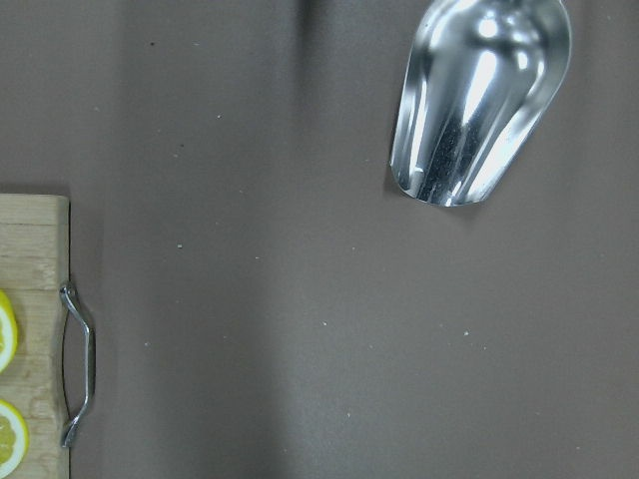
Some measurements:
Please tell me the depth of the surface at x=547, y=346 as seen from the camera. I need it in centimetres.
33.9 cm
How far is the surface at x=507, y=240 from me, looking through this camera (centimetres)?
33.5 cm
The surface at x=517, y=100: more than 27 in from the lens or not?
no
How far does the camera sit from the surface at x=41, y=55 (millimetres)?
323 mm
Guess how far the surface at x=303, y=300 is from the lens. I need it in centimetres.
33.5 cm
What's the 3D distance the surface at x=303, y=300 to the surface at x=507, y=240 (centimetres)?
15.5 cm
